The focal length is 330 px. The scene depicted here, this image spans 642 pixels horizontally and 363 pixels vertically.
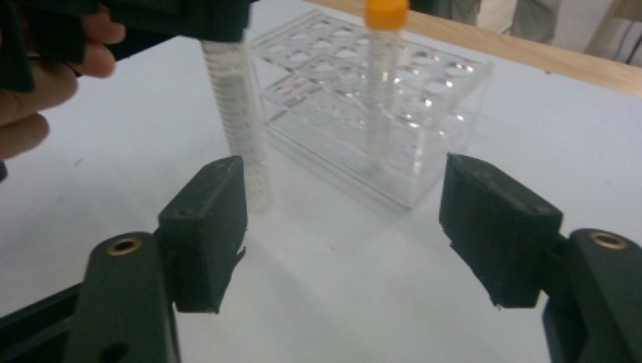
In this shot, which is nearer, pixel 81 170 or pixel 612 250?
pixel 612 250

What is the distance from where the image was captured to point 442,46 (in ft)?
1.222

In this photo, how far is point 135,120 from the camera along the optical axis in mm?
315

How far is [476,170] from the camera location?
89mm

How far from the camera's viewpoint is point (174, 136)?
11.59 inches

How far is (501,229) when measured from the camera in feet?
0.249

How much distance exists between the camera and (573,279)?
63mm

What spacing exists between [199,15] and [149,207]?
0.590 ft

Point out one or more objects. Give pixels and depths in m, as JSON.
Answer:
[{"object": "held tube", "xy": [243, 112], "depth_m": 0.136}]

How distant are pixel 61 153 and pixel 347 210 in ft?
0.849

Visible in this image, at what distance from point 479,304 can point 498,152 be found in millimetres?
129

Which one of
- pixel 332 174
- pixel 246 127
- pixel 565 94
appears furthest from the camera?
pixel 565 94

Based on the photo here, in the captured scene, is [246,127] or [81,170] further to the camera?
[81,170]

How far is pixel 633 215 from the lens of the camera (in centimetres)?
21.0

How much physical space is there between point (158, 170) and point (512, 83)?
1.083 ft

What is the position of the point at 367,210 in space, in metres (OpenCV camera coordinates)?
(0.032, 0.020, 0.227)

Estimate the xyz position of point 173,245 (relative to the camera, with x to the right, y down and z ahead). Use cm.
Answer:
(-3.2, 1.4, 7.1)

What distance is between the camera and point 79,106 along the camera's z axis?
1.105 ft
